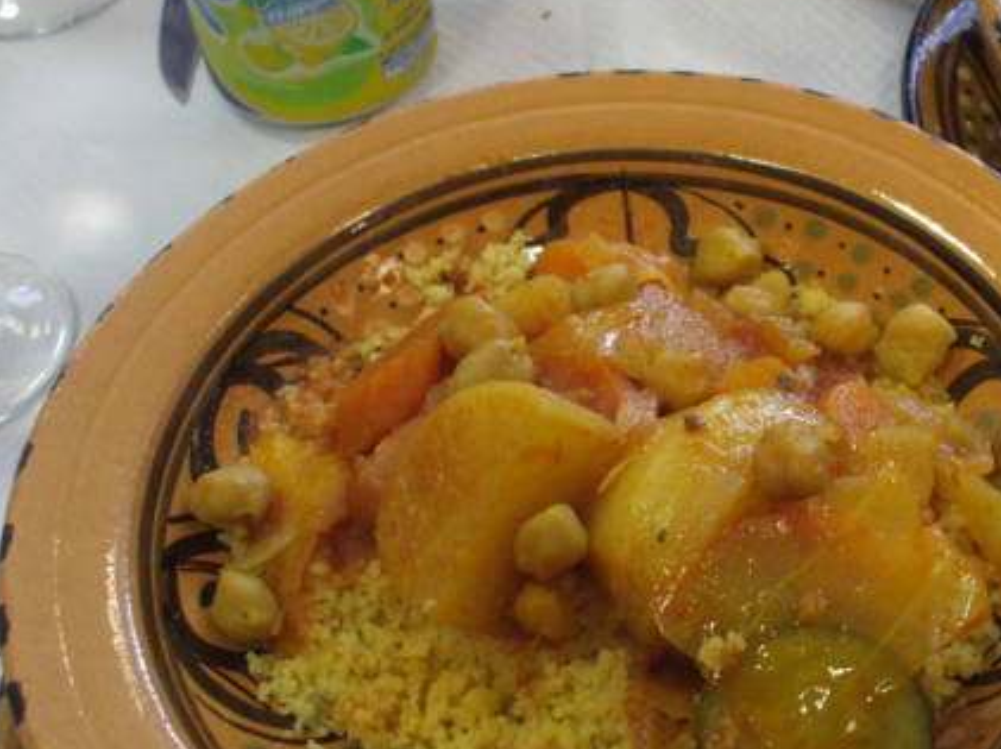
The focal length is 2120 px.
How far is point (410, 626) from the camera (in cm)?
45.0
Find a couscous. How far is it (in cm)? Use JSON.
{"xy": [631, 569], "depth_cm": 43.6}
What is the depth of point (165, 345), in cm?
46.1
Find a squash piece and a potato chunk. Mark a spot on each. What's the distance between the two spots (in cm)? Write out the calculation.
Squash piece: at (835, 574), depth ≈ 43.9 cm
Potato chunk: at (681, 498), depth ≈ 43.7 cm
Gap across the image ≈ 3.6 cm
Depth gap = 43.9 − 43.7 = 0.2 cm
Straight-line distance = √(gap across the image² + depth gap²) = √(3.6² + 0.2²) = 3.6 cm
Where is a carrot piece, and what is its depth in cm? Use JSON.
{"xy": [388, 391], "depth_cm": 47.7}
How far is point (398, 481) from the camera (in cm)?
45.1
